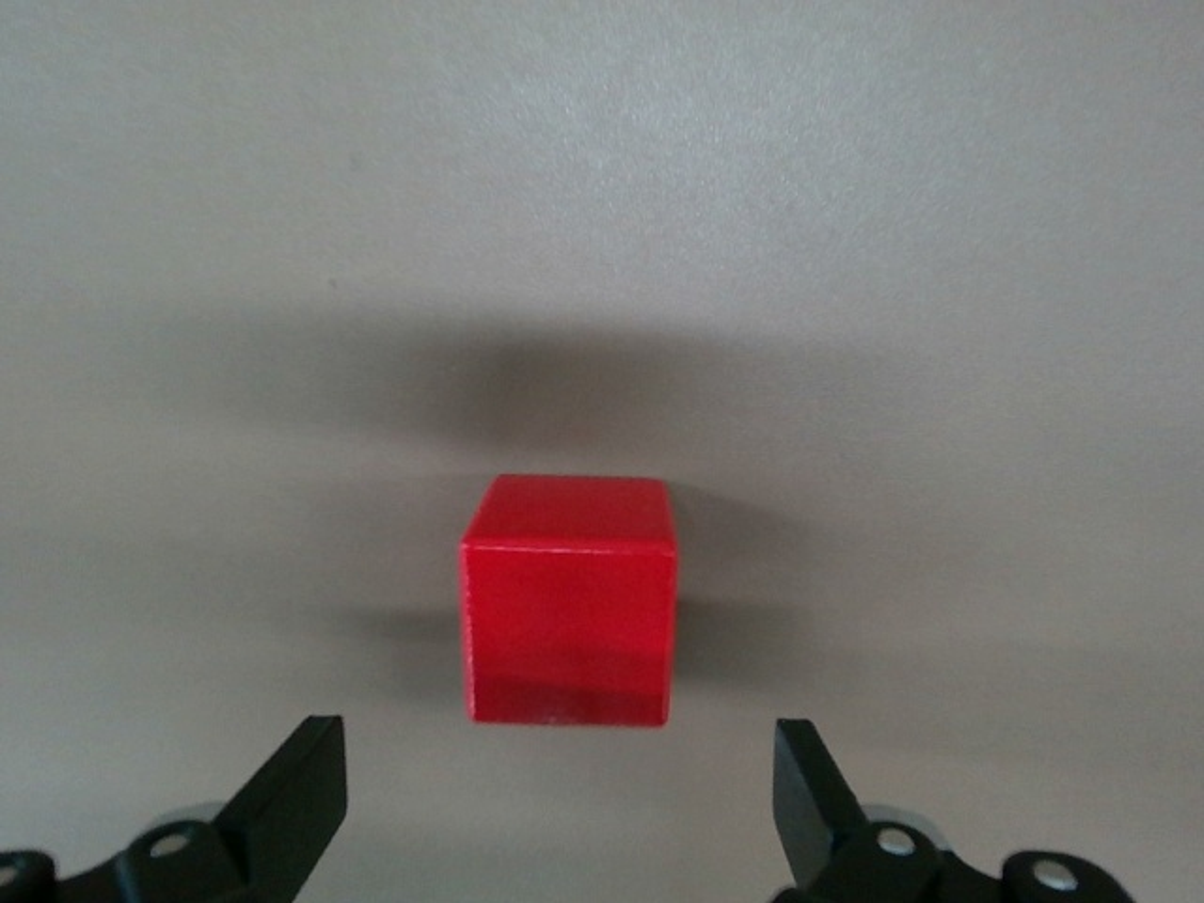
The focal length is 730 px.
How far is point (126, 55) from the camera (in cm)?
17.8
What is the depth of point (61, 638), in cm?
22.1
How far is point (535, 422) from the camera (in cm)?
20.2
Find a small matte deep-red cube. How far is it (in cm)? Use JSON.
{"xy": [567, 555], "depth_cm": 16.3}
